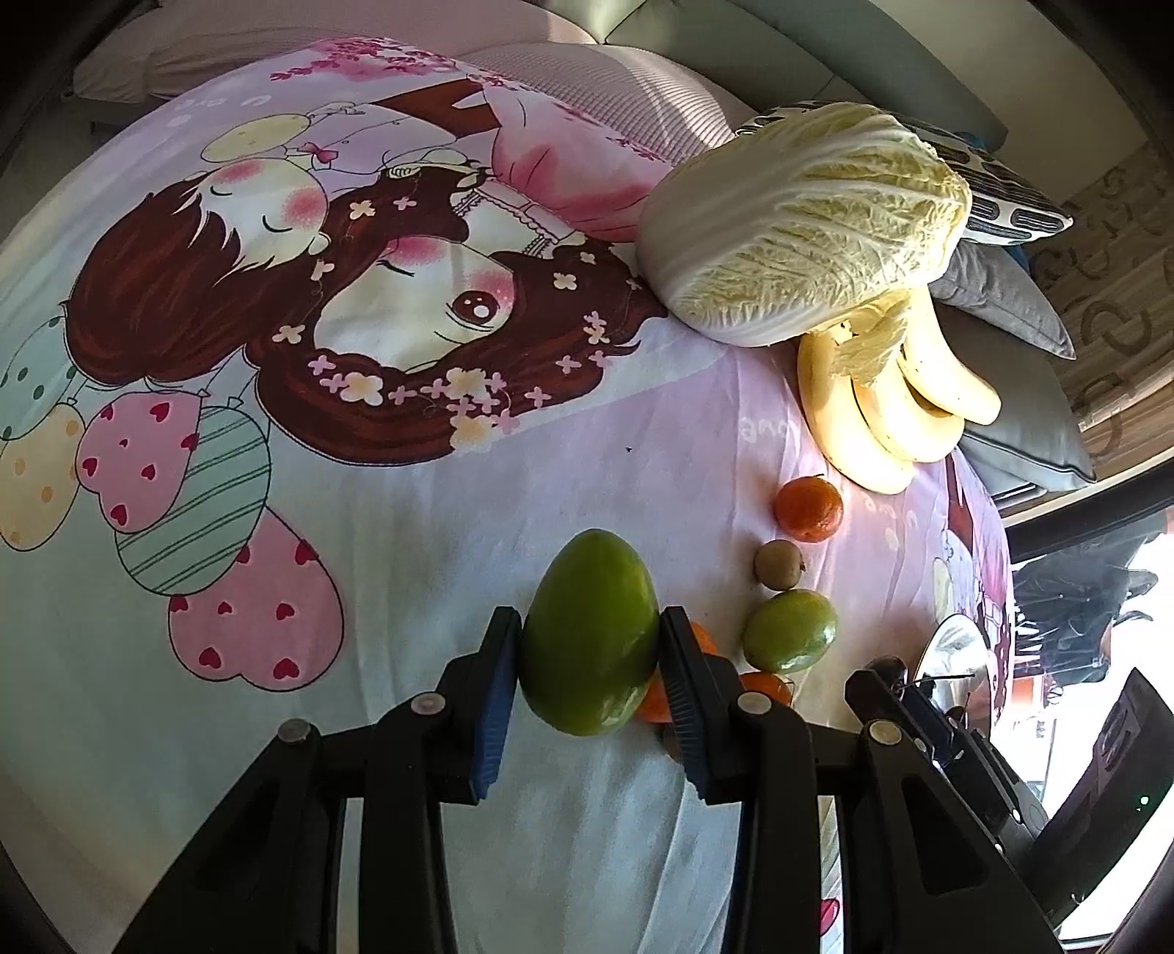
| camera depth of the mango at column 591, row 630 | 10.4 centimeters. |
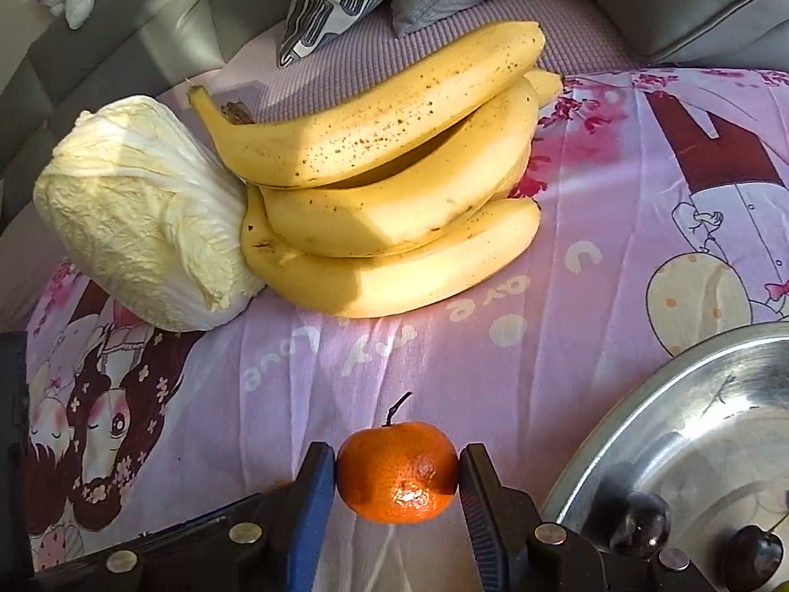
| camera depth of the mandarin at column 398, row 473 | 10.6 centimeters. |
